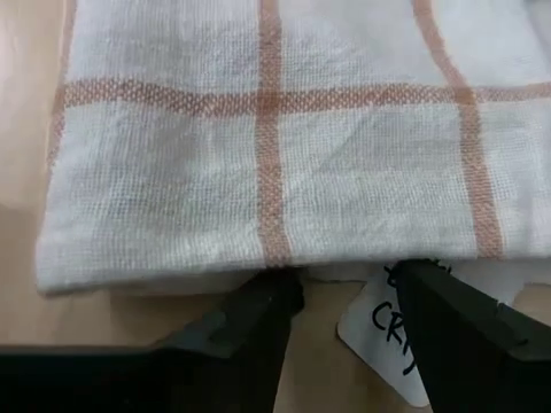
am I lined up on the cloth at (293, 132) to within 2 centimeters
No.
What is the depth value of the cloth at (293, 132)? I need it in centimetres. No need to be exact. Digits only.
10
